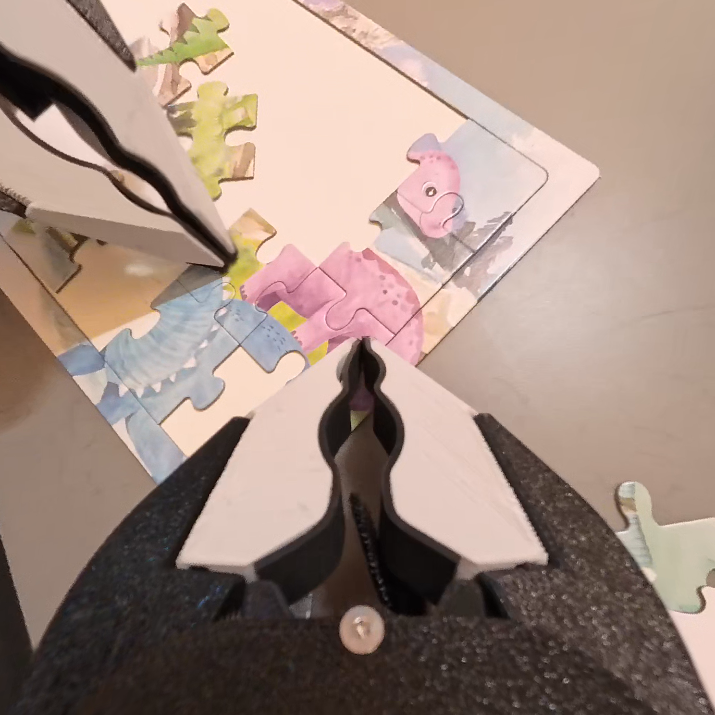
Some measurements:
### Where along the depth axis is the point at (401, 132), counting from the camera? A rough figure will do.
Roughly 0.18 m from the viewpoint.

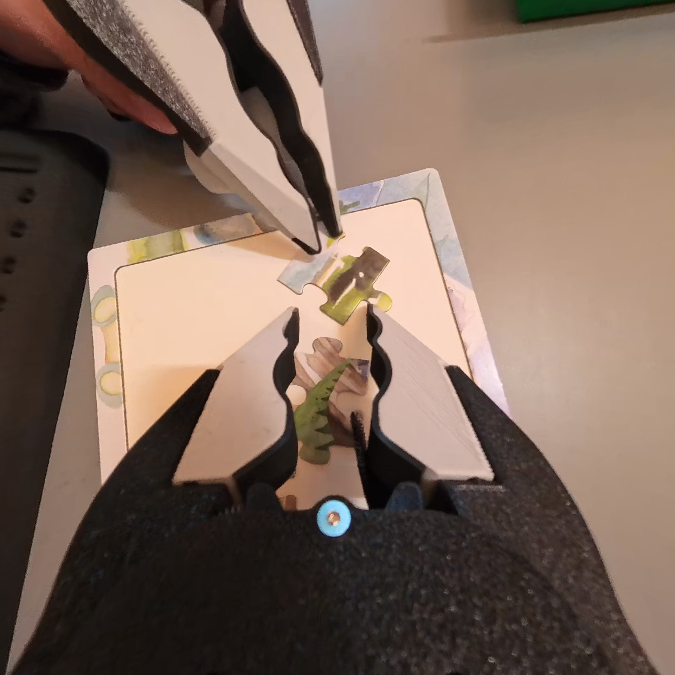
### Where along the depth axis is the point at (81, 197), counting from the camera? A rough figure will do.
Roughly 0.17 m from the viewpoint.

